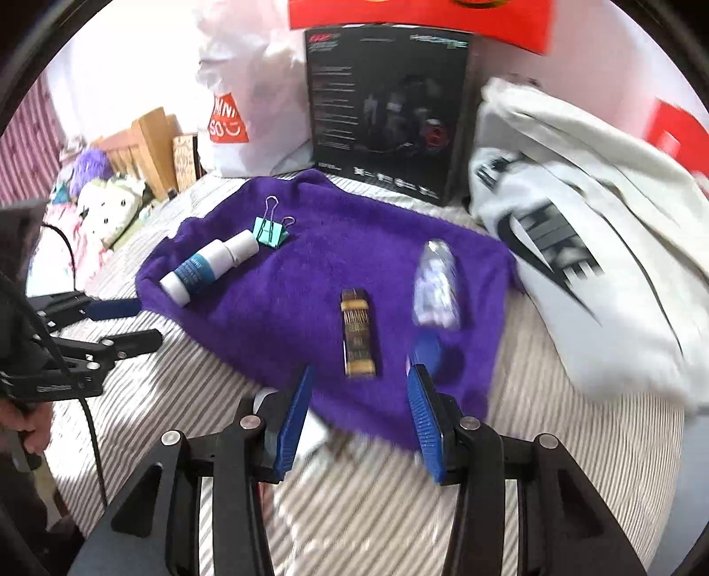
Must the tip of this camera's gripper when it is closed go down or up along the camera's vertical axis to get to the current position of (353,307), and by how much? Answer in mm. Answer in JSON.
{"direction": "up", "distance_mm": 31}

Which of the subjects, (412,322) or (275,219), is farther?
(275,219)

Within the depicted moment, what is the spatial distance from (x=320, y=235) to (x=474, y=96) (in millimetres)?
242

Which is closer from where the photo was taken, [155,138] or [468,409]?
[468,409]

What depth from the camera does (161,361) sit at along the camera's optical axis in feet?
0.685

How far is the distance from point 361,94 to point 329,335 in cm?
28.3

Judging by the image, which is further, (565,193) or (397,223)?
(397,223)

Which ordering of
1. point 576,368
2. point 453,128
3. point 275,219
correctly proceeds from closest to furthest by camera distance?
point 576,368, point 453,128, point 275,219

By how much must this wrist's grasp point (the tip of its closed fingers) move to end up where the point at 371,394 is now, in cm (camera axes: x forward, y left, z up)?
(6.4, -0.7, -3.2)

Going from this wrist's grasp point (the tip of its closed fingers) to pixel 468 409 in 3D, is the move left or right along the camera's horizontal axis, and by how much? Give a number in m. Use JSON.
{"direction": "right", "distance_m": 0.069}

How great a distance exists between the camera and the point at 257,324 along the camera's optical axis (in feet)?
0.754

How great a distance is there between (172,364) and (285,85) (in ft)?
1.192

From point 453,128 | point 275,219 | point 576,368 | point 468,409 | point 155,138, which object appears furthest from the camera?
point 155,138

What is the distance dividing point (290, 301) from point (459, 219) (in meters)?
0.234

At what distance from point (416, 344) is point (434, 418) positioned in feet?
0.339

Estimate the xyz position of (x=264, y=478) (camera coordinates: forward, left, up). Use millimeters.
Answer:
(63, 28, -51)

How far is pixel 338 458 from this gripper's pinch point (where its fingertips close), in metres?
0.087

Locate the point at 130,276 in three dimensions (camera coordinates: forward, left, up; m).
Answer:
(0.278, 0.319, 0.035)

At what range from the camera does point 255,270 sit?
267mm

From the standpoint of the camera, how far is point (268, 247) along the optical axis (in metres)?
0.285

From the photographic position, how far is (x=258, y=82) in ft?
0.795

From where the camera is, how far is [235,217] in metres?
0.304

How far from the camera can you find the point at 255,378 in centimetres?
18.5

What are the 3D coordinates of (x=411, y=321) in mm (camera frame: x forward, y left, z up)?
(229, -44, -17)

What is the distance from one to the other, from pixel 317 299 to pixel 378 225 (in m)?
0.109

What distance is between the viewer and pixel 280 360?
20.9 cm

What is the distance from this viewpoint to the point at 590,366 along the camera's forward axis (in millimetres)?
164
